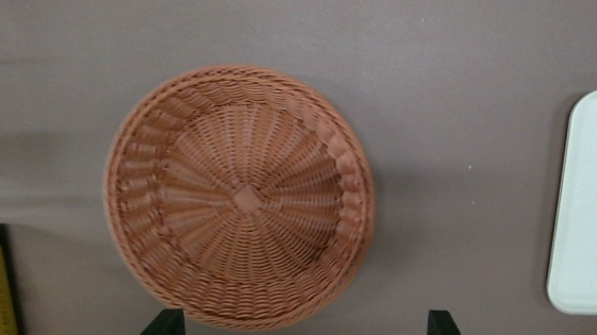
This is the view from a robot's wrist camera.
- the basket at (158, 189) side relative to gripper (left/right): Left
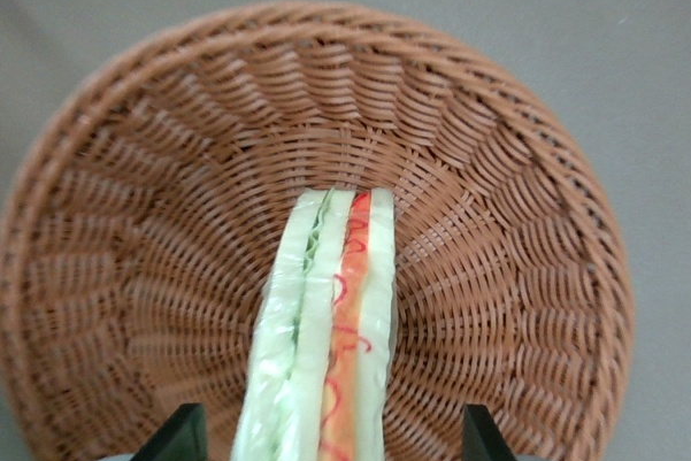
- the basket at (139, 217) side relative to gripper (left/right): Left
